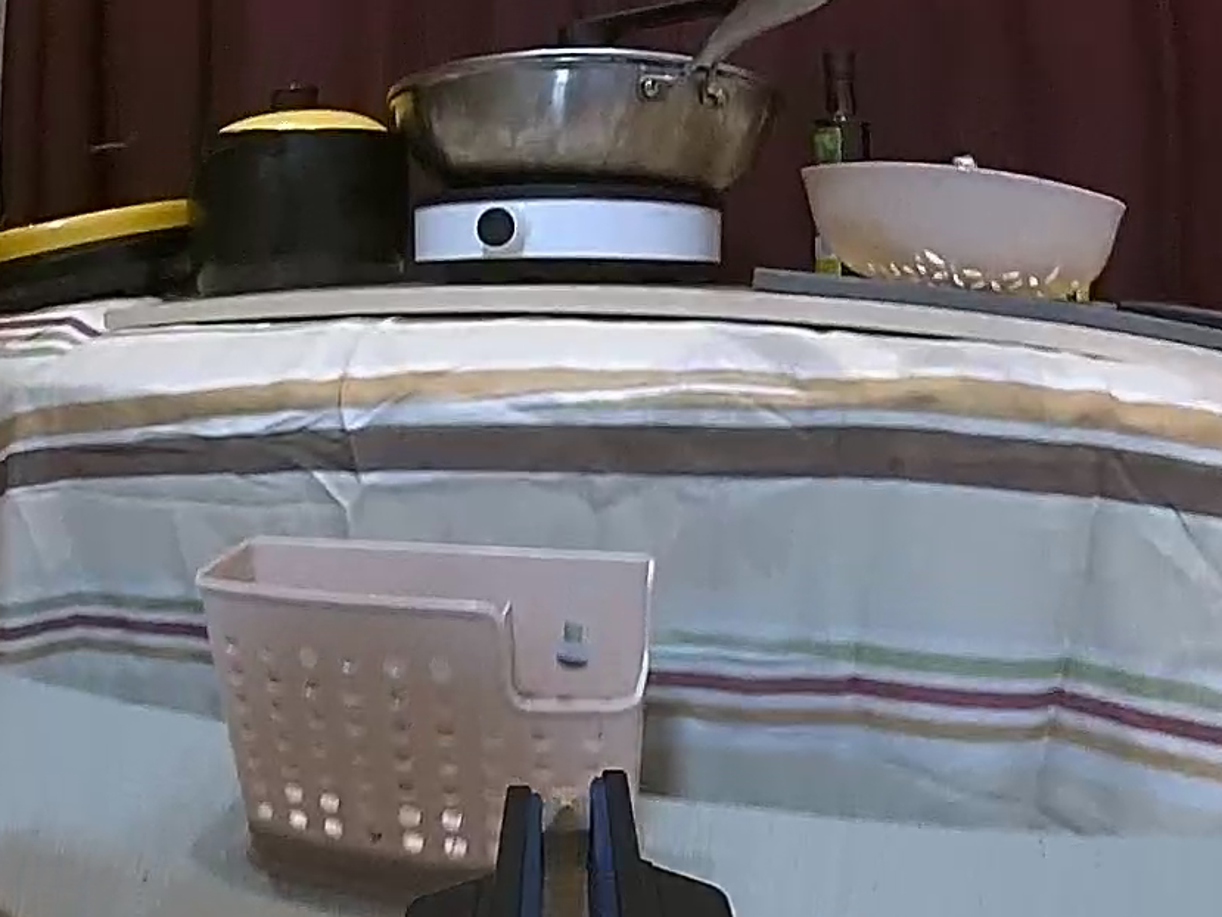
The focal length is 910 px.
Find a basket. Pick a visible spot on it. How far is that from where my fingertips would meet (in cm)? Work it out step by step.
Where the fingertips would meet: pixel (569, 838), depth ≈ 12.9 cm
Basket: pixel (392, 684), depth ≈ 35.2 cm
Forward = object depth - fingertip depth = 35.2 - 12.9 = 22.3 cm
Right of the fingertips ≈ -6.8 cm
Down from the fingertips ≈ 0.1 cm
Straight-line distance = √(forward² + right² + down²) = √(22.3² + (-6.8)² + 0.1²) = 23.3 cm
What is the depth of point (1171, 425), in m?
0.41
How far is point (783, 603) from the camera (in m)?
0.51
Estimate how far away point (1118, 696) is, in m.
0.46
